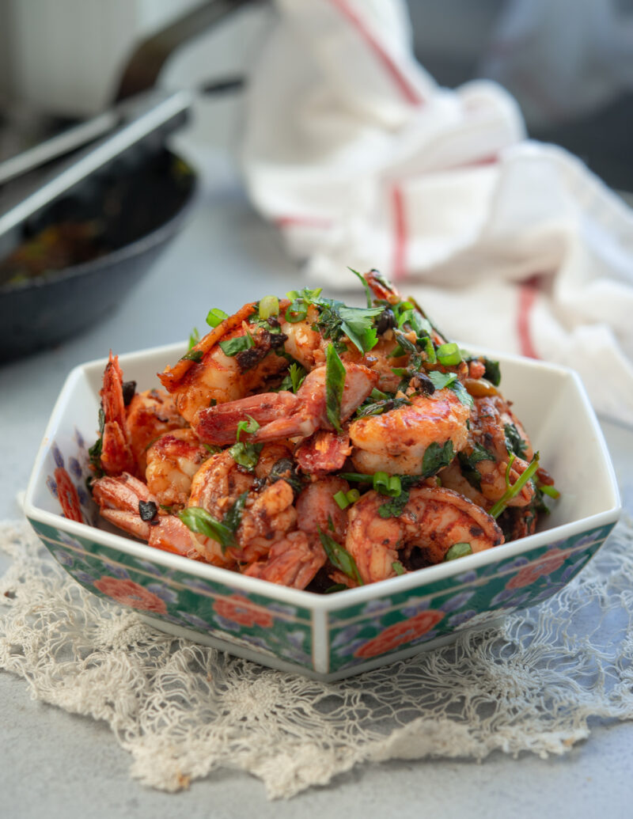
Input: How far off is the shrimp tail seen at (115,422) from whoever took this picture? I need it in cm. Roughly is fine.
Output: About 42 cm.
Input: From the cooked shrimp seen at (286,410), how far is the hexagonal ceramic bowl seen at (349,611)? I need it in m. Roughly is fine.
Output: roughly 0.07 m
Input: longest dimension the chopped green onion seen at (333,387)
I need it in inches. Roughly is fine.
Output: 1 in.
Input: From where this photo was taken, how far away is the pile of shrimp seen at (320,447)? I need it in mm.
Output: It's roughly 381 mm from the lens.
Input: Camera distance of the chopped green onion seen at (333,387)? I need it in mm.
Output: That's 385 mm.
